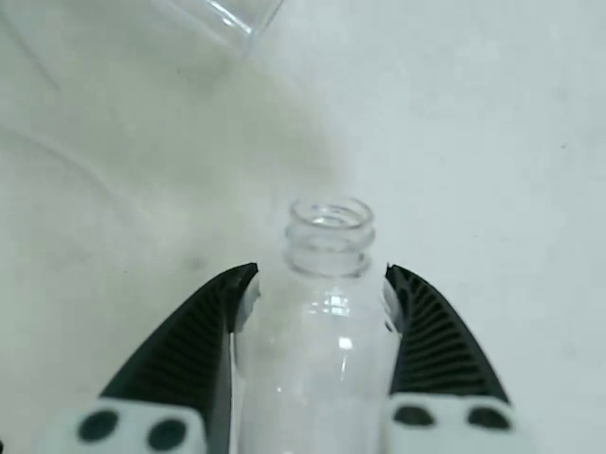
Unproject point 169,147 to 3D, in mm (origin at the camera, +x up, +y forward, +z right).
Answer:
(26, 138, -46)

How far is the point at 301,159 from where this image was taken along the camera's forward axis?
14.1cm

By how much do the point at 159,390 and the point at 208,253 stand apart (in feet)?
0.249

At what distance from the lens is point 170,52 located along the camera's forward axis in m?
0.128

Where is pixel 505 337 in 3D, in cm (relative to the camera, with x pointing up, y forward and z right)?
(-4.4, 17.2, 7.8)

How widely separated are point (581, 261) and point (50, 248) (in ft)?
0.633

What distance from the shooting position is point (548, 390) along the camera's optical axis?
7.20 inches

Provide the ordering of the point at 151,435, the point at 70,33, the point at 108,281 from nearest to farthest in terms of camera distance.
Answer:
the point at 151,435, the point at 70,33, the point at 108,281

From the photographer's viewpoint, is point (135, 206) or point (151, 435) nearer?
point (151, 435)

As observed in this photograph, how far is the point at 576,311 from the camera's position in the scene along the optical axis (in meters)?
0.168

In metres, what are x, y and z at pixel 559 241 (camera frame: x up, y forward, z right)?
(-0.005, 0.156, 0.090)

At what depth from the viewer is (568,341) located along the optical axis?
174 mm

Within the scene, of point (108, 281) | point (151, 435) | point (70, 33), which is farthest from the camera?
point (108, 281)

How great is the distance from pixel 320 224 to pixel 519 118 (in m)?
0.073

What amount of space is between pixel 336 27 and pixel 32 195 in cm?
11.3

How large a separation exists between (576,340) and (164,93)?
18.1 cm

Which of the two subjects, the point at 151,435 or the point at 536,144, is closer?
the point at 151,435

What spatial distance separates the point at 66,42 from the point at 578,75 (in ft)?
0.512

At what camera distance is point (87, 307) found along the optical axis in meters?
0.161

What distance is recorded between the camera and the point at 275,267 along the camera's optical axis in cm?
15.5

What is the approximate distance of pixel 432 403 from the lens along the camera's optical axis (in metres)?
0.074

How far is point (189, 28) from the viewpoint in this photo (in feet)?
0.411

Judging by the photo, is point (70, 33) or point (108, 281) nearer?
point (70, 33)
